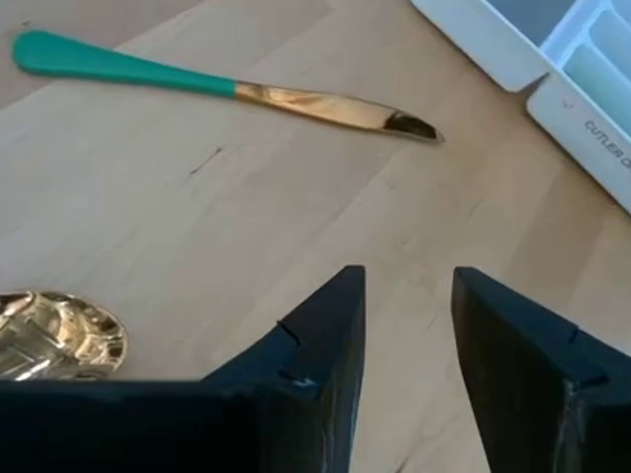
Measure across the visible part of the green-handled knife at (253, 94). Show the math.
Actual size ≈ 22.6 cm
Endpoints: (15, 47), (438, 132)
Size in pixels = √((438 - 15)² + (132 - 47)²) = 431 px
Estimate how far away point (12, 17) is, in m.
0.23
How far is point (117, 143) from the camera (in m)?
0.23
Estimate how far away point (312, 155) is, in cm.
26.7
